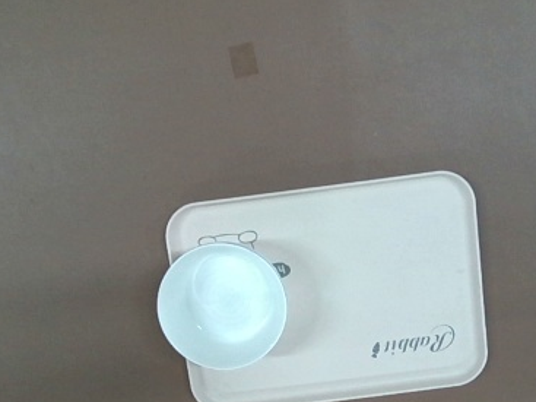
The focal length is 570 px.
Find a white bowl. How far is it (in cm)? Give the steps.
Position in the image: (222, 296)
Endpoints: (158, 306), (285, 306)
Span in pixels = 285 − 158 = 127 px
Real span ≈ 12.0 cm
Depth = focal length × real span ÷ span in pixels = 570 × 12.0 ÷ 127 = 53.9 cm
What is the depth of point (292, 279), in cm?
57.4
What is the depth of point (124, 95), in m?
0.549
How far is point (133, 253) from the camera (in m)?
0.573
